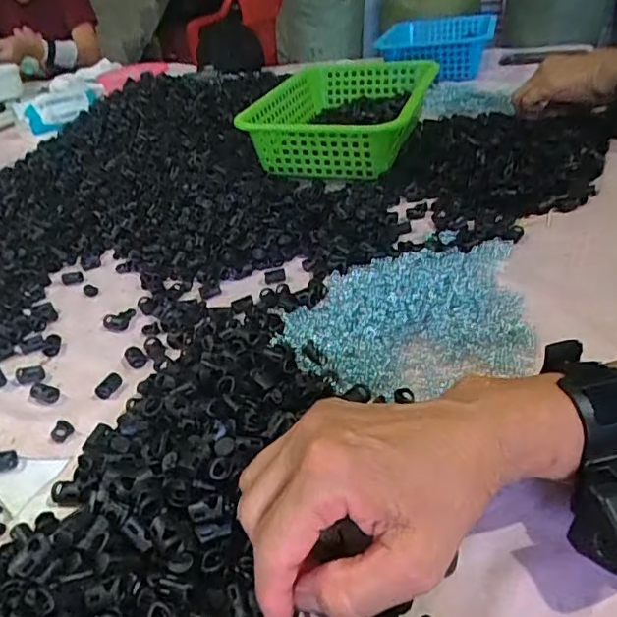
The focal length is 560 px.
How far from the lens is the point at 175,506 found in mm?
292

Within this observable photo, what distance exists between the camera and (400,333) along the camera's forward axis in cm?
41.8

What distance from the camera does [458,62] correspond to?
3.187ft

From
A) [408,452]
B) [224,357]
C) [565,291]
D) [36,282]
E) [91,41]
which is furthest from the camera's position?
[91,41]

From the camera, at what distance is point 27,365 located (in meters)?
0.447

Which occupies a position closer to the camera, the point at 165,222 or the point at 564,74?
the point at 165,222

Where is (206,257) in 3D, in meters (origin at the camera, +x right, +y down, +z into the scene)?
(-0.099, -0.049, 0.546)

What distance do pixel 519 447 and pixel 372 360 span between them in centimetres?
16.0

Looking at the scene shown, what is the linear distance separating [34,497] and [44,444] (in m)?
0.043

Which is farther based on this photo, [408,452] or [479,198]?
[479,198]

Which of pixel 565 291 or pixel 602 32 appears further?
pixel 602 32

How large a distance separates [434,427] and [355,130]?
0.443 metres

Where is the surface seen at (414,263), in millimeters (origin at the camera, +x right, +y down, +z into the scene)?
(92, -39, 486)

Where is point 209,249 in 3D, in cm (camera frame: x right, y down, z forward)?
(-9.8, -5.9, 55.6)

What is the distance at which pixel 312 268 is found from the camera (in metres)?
0.525

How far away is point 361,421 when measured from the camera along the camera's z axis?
0.251m

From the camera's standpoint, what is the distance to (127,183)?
660mm

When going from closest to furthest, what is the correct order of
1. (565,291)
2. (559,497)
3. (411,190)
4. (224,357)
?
1. (559,497)
2. (224,357)
3. (565,291)
4. (411,190)

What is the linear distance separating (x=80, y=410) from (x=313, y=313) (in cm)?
18.9

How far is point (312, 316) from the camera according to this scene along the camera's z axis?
1.474 feet

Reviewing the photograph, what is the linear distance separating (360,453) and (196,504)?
0.109m

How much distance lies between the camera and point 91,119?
2.426ft

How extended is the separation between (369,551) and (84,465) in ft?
0.613
